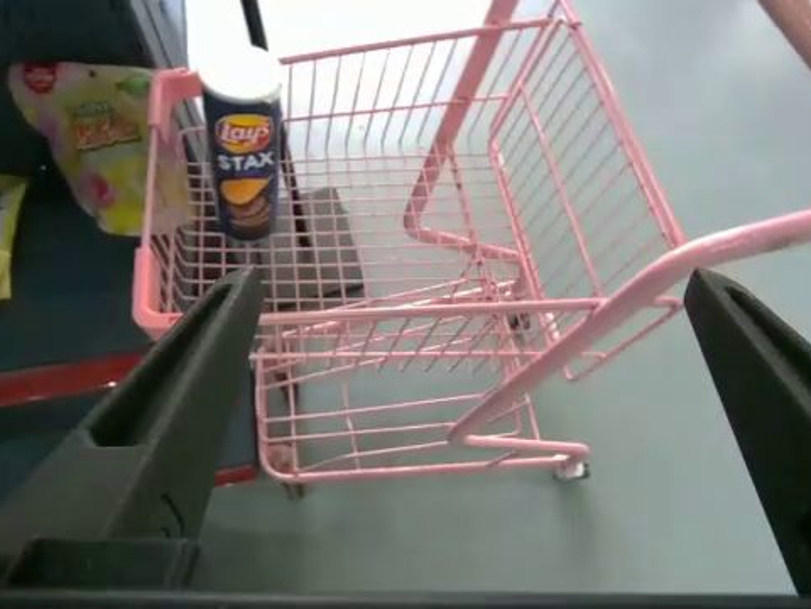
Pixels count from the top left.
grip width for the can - 6 cm
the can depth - 47 cm
